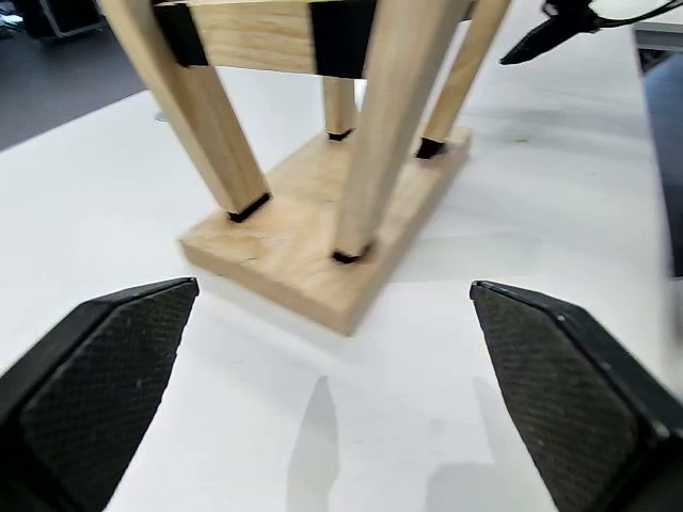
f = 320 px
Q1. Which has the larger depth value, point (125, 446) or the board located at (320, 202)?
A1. I'd go with the board located at (320, 202).

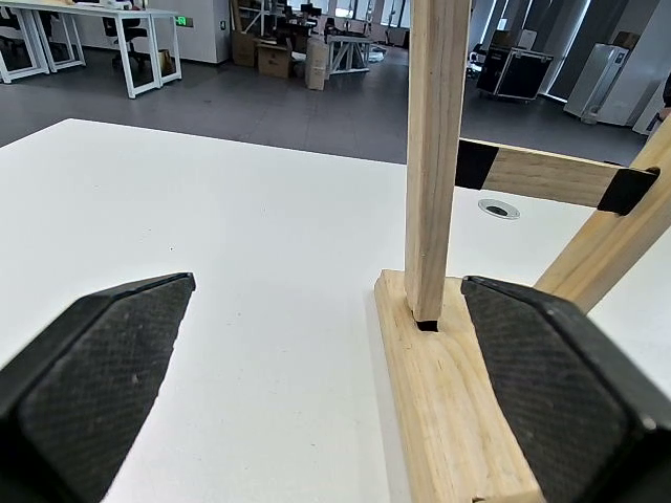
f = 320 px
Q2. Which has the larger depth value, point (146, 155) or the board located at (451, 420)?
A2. I'd go with point (146, 155).

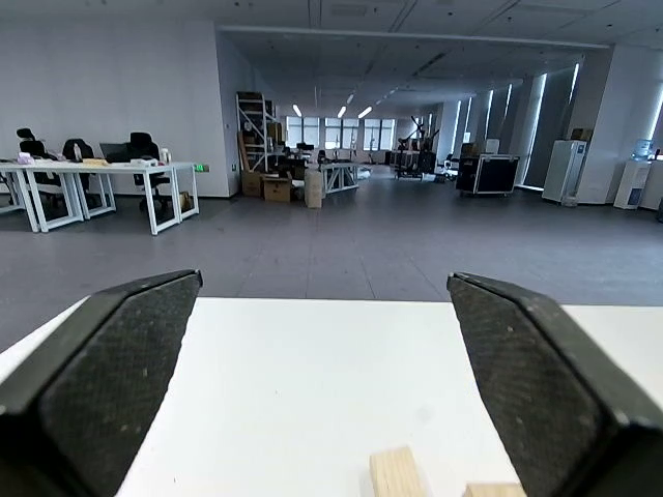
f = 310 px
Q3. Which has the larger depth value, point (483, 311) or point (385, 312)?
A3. I'd go with point (385, 312).

